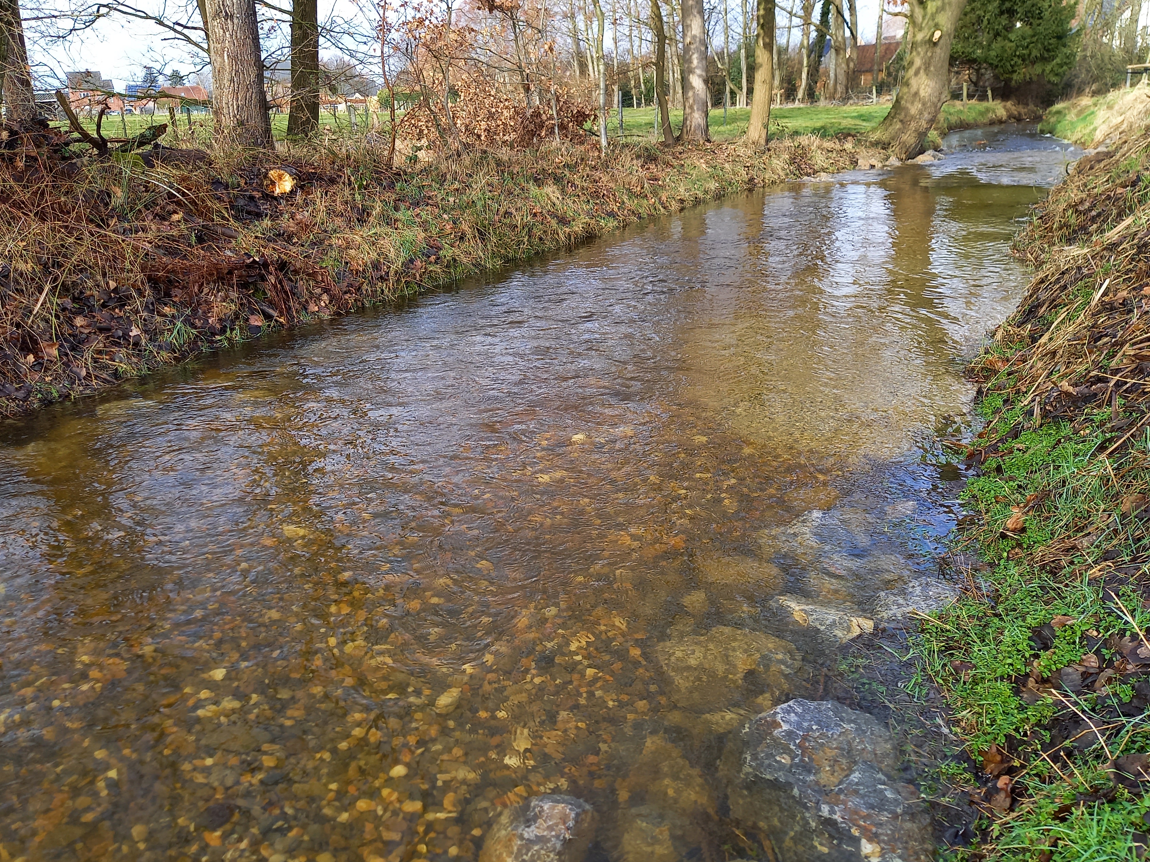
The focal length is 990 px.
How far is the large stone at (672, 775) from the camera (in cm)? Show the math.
Opposite edges: (617, 798), (714, 798)
Actual size ≈ 25.4 cm
Apparent size = 714 − 617 = 97 px
Depth = focal length × actual size / apparent size = 990 × 25.4 / 97 = 259.2 cm
